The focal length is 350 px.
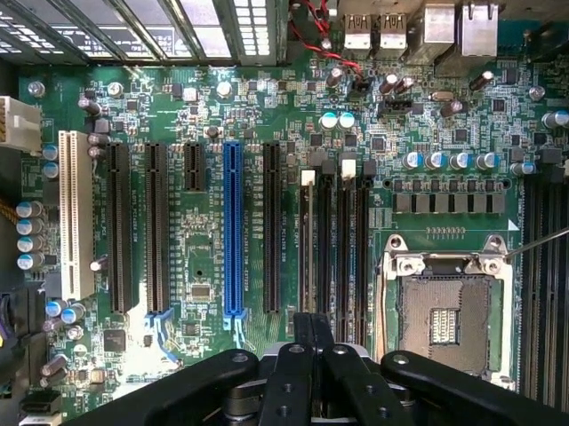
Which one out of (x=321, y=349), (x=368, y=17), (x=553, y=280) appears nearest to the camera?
(x=321, y=349)

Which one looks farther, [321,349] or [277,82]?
[277,82]

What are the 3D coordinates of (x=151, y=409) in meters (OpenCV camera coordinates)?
(-0.029, 0.042, 0.076)

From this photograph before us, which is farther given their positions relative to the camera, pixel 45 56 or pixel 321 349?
pixel 45 56

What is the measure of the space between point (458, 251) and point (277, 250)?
0.100 meters

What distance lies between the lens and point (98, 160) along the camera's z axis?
18.7 centimetres

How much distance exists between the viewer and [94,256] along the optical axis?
189 millimetres

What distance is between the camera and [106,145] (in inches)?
7.08

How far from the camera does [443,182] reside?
191 millimetres

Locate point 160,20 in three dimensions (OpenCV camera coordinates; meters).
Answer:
(-0.067, -0.107, 0.188)

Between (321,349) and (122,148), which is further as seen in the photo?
(122,148)

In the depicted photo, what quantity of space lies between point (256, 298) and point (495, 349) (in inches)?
5.40

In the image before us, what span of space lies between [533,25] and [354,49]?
0.310ft

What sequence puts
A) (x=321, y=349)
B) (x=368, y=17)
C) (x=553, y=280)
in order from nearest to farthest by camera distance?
(x=321, y=349), (x=368, y=17), (x=553, y=280)

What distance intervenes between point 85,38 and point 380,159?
0.172 m

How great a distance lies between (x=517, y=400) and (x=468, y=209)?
125 mm

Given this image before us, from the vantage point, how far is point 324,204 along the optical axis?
188mm

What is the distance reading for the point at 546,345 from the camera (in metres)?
0.192

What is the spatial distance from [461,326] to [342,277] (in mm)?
72

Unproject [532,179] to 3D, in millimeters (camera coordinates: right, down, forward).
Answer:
(136, -20, 189)

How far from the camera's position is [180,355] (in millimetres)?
193

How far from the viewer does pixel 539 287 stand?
19.3 centimetres

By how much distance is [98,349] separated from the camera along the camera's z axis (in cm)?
19.2
